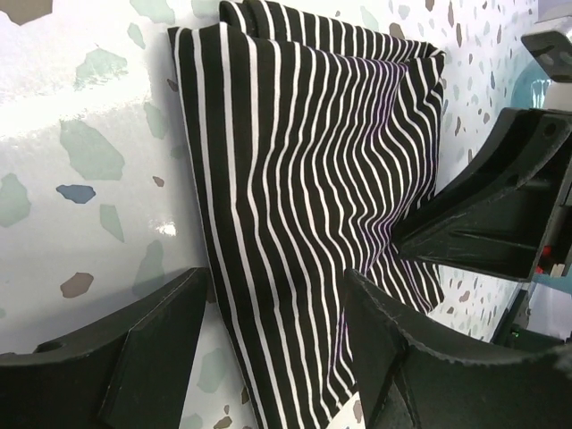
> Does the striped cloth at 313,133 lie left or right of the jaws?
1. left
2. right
2
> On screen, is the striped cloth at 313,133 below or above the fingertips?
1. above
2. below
1
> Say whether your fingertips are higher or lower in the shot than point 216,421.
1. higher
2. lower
1
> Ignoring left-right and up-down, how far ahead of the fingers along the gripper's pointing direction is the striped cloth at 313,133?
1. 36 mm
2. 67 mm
2
